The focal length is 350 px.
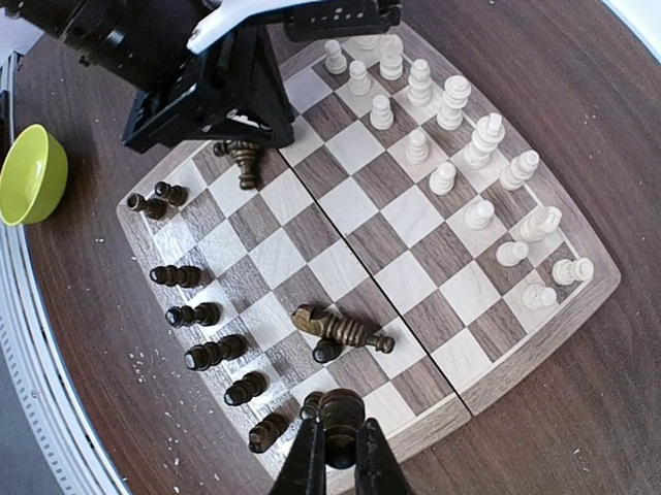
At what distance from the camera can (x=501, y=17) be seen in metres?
0.253

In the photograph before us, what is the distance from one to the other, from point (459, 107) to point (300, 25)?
0.109m

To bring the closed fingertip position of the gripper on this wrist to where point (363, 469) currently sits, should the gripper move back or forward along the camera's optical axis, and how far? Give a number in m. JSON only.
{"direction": "back", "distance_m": 0.024}

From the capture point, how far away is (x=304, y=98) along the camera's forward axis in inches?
9.56

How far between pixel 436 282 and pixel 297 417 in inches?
5.02

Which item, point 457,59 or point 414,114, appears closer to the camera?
point 414,114

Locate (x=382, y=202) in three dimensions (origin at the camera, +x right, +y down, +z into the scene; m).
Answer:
(0.030, -0.027, 0.223)

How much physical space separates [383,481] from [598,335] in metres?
0.242

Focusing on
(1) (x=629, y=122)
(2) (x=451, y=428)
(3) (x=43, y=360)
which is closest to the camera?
(2) (x=451, y=428)

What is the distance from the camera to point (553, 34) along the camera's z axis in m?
0.243

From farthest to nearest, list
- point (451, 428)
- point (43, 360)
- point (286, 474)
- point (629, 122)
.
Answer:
point (43, 360) → point (629, 122) → point (451, 428) → point (286, 474)

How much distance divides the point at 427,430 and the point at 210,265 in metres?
0.186

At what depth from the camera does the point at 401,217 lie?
0.220 meters

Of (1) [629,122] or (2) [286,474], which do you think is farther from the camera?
(1) [629,122]

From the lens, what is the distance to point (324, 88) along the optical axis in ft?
0.792

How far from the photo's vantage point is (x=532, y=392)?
0.213 metres

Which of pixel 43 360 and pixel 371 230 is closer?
pixel 371 230

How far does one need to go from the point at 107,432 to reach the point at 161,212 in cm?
23.3

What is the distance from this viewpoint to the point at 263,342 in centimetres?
22.5

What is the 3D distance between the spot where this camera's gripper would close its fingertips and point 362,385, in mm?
124

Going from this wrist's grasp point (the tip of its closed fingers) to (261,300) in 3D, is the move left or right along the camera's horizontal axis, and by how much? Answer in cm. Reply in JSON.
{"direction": "left", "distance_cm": 5.1}

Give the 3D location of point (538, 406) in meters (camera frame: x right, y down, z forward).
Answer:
(0.150, 0.120, 0.210)

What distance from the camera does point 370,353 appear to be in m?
0.212

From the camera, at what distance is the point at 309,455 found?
7.1 cm

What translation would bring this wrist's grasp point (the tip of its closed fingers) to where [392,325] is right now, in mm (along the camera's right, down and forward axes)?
(34, -4, 120)

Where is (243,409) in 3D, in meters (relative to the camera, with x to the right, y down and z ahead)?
(-0.065, 0.116, 0.222)

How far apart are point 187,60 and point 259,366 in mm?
189
